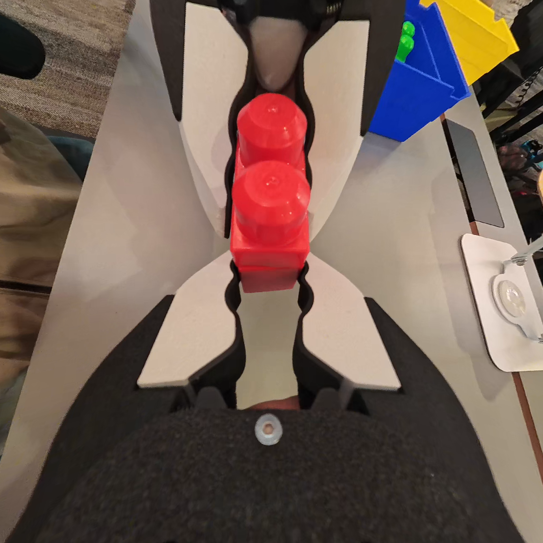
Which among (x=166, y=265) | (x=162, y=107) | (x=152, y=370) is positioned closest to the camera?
(x=152, y=370)

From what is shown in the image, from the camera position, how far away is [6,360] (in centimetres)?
18.8

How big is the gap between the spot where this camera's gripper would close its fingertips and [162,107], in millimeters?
256

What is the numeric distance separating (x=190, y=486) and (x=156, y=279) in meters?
0.20

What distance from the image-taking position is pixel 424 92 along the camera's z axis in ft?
1.06

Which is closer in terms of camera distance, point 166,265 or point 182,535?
point 182,535

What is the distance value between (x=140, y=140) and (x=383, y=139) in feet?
1.27

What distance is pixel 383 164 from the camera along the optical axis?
384 mm

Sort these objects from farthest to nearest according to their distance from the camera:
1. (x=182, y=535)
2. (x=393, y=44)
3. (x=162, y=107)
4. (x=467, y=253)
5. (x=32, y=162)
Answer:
(x=467, y=253) → (x=32, y=162) → (x=162, y=107) → (x=393, y=44) → (x=182, y=535)

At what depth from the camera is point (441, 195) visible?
16.46 inches

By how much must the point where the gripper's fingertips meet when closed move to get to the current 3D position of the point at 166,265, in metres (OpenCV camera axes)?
(-0.101, 0.003, 0.077)

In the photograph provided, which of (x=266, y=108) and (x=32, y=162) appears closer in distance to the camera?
(x=266, y=108)

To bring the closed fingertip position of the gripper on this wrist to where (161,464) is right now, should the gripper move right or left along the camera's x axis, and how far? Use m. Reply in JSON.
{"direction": "left", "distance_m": 0.021}

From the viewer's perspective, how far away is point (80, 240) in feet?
0.66

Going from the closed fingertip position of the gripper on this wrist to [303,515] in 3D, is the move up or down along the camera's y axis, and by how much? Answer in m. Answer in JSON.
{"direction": "down", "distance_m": 0.051}

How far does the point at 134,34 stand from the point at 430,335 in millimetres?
545

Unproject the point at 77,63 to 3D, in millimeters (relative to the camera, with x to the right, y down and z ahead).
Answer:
(-863, -925, 1012)

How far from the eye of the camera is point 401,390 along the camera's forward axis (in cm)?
6.1

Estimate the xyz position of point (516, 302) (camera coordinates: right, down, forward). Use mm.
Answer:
(412, 52, 383)

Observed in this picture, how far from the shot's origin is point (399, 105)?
0.34m

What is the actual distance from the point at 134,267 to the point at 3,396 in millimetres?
150

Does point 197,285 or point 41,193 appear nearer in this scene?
point 197,285

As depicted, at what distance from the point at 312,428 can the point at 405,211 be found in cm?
40.3

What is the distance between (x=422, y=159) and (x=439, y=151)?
0.07 meters

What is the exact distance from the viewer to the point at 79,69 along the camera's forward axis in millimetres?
1009

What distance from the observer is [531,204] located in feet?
4.82

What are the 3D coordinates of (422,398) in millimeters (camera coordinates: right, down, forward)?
(39, 33, 59)
